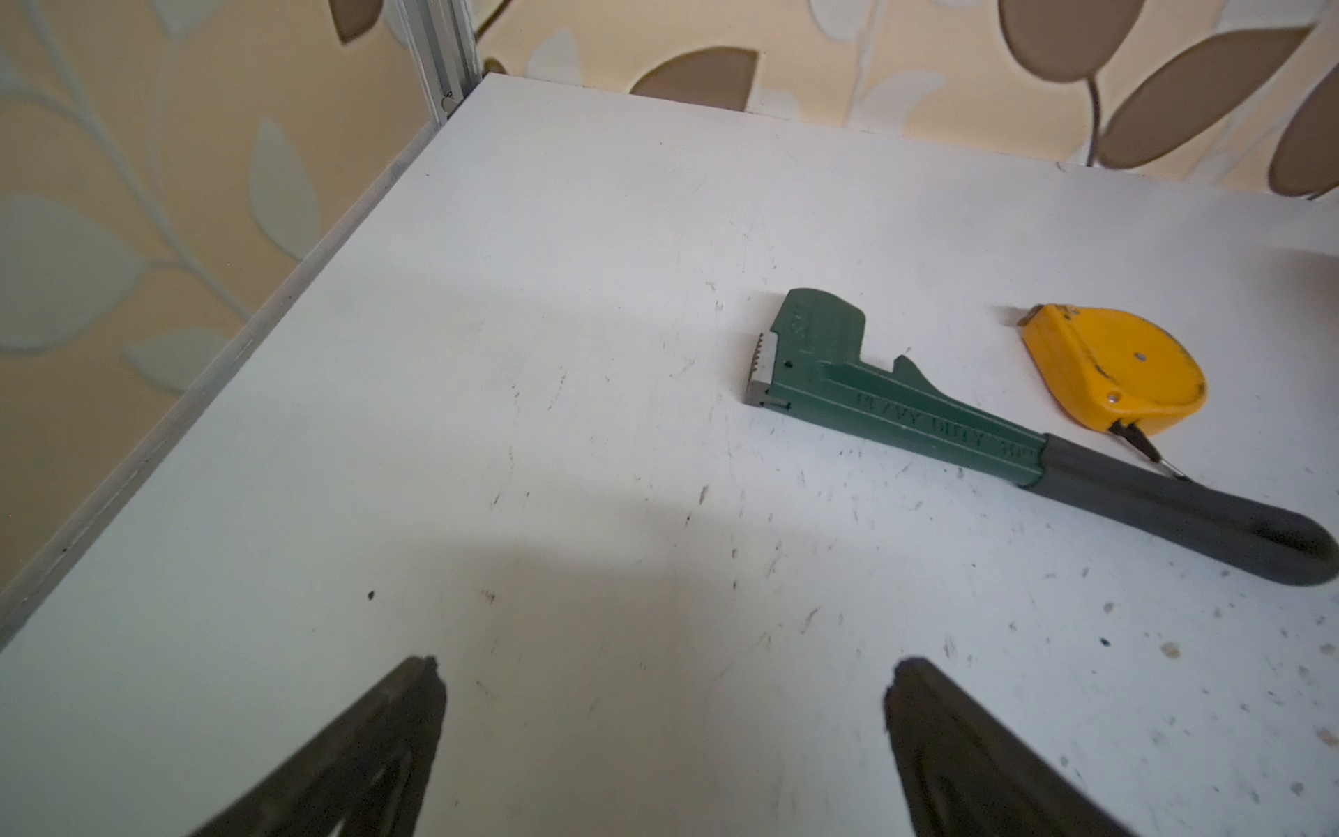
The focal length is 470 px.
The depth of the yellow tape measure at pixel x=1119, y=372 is 0.204 meters.
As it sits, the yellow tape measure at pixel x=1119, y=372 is 0.021 meters tall.
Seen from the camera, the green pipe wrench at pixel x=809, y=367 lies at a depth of 0.195 meters.
